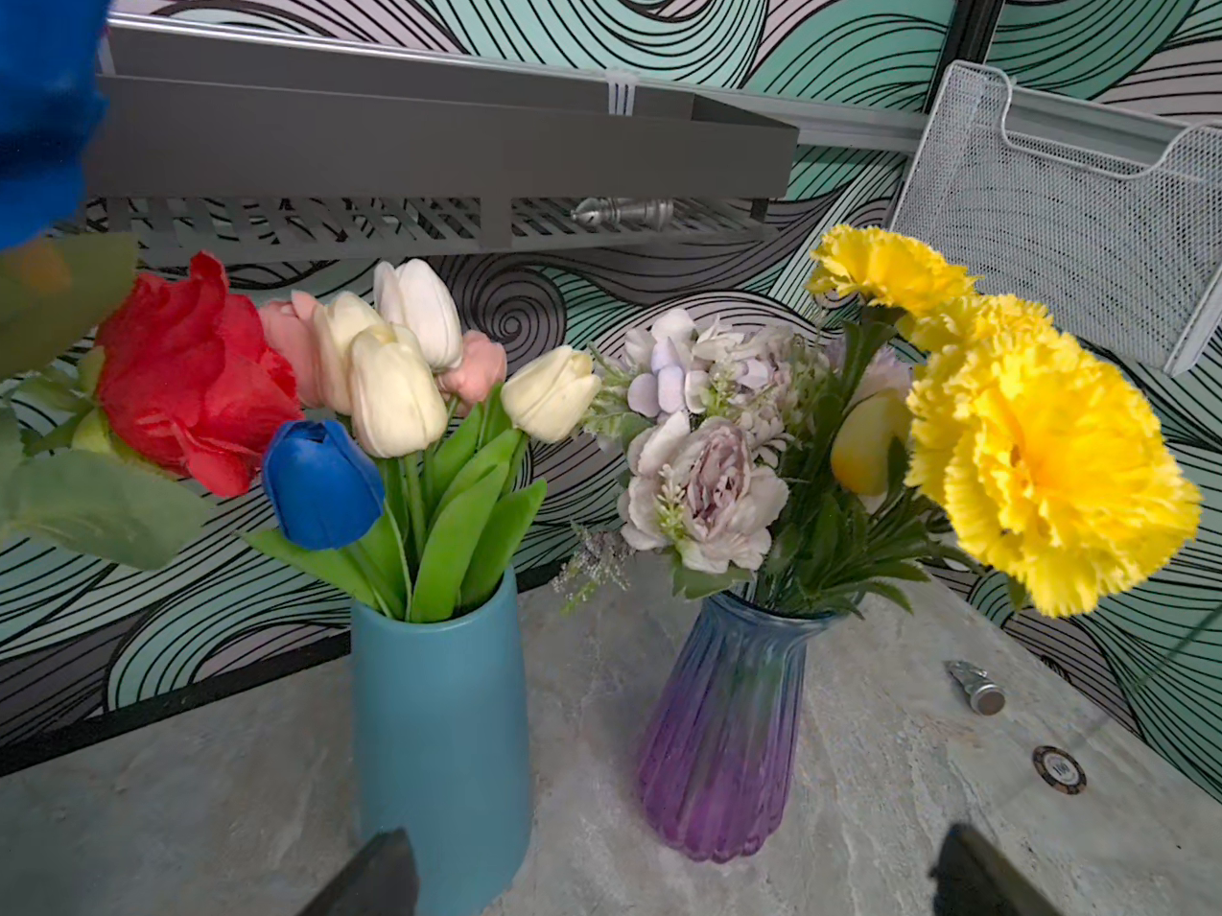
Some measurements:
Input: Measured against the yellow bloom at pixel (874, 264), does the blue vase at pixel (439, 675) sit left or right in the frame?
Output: Left.
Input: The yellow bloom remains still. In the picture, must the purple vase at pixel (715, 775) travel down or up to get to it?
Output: Up.
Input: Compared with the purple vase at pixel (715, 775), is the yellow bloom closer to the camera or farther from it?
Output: Closer.
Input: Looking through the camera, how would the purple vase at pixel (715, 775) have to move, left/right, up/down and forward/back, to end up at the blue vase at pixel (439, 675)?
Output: Left by 129 mm, then up by 86 mm, then back by 106 mm.
